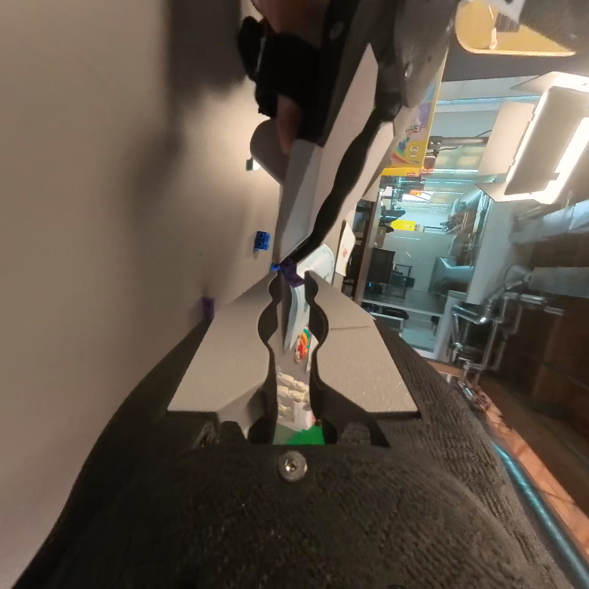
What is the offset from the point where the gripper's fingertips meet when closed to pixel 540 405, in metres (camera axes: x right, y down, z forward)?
(3.365, 1.531, 3.229)

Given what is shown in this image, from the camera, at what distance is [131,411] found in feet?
0.21

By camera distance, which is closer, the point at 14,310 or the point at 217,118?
the point at 14,310

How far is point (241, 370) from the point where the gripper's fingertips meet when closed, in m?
0.09

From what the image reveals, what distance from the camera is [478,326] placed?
15.790 feet

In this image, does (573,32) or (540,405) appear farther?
(540,405)

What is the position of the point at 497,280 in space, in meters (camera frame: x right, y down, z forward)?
(3.574, -0.251, 4.352)

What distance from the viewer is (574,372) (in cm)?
318.9

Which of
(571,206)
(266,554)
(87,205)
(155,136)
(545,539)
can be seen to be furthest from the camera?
(571,206)

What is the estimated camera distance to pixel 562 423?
10.430 feet

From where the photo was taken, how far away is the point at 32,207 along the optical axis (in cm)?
8.4

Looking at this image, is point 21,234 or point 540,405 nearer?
point 21,234

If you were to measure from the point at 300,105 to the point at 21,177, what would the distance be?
109mm

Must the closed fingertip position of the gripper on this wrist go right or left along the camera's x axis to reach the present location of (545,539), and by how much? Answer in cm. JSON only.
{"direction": "right", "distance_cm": 214.7}

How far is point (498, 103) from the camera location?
3.94 metres

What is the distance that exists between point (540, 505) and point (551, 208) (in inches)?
141.63

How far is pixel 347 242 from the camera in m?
0.68

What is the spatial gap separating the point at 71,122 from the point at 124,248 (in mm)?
49

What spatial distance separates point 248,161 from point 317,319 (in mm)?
155

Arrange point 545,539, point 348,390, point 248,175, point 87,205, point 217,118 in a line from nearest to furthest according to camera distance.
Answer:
point 348,390, point 87,205, point 217,118, point 248,175, point 545,539

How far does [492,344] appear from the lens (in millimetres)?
4290

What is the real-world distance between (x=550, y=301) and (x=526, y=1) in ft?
15.29

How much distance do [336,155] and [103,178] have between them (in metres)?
0.10

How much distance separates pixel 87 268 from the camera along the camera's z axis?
4.08 inches

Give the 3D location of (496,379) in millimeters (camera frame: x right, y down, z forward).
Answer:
(3477, 1462, 4259)

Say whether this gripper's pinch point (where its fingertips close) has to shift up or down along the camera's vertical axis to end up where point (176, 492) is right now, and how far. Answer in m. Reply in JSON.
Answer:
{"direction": "down", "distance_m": 0.051}

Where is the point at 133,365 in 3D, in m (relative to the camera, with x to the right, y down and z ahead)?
(-0.087, 0.038, 0.133)
